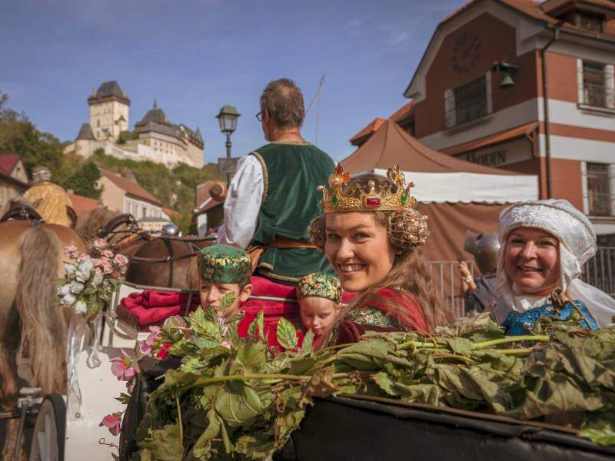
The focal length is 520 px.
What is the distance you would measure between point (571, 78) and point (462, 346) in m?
19.9

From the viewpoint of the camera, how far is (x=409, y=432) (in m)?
0.80

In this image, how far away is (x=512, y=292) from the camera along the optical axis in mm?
2524

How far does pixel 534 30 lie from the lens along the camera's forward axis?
1758 cm

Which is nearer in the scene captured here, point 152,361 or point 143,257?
point 152,361

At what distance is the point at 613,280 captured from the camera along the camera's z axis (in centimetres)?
966

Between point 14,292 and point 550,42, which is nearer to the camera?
point 14,292

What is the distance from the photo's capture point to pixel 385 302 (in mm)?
1739

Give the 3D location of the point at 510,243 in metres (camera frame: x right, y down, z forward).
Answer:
(0.93, 0.06, 2.42)

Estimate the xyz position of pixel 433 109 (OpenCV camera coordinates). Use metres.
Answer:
(5.31, -5.08, 22.12)

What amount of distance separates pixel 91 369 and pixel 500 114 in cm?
1847

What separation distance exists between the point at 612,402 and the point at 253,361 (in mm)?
597

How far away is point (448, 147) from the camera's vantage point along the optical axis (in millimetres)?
20894

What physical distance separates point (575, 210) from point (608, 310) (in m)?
0.46

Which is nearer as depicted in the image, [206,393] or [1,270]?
[206,393]

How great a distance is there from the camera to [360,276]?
1994 mm

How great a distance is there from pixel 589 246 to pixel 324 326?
1.38 metres

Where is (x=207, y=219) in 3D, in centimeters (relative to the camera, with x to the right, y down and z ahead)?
(-421, -47, 2205)

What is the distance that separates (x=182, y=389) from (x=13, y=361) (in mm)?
4451

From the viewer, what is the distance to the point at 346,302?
3.28 meters

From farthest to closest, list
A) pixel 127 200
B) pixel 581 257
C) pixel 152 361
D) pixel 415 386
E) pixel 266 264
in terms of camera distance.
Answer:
pixel 127 200 → pixel 266 264 → pixel 581 257 → pixel 152 361 → pixel 415 386

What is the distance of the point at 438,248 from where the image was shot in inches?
385

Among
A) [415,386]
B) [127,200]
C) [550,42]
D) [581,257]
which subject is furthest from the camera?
[127,200]
